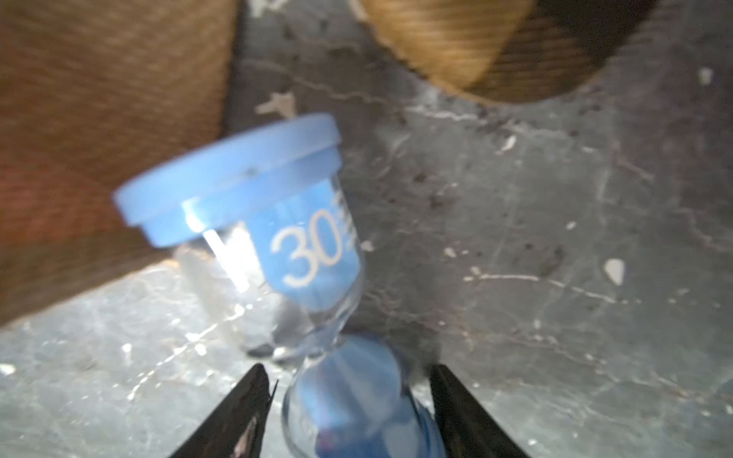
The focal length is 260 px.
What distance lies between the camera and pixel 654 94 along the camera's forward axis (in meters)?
0.063

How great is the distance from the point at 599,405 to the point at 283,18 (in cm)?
16.0

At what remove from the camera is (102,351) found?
0.354ft

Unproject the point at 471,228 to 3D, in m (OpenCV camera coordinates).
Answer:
(0.036, 0.000, 0.078)

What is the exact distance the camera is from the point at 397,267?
0.085m

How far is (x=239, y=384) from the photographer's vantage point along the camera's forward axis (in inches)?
3.21

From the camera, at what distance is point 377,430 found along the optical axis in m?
0.073

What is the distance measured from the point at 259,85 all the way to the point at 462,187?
0.207 ft

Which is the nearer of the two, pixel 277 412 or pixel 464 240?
pixel 464 240

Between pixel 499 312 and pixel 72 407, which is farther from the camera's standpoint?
pixel 72 407

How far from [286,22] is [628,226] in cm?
10.8

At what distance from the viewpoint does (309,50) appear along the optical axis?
0.067 metres

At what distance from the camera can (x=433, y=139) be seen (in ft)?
0.234

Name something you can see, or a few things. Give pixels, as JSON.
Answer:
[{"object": "blue-capped glass hourglass", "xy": [308, 254]}]

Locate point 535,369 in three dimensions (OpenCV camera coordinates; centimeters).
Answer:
(6.6, 4.8, 9.3)

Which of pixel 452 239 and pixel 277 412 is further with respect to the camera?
pixel 277 412

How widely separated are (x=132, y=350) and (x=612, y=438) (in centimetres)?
19.7

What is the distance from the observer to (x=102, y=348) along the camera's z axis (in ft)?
0.352
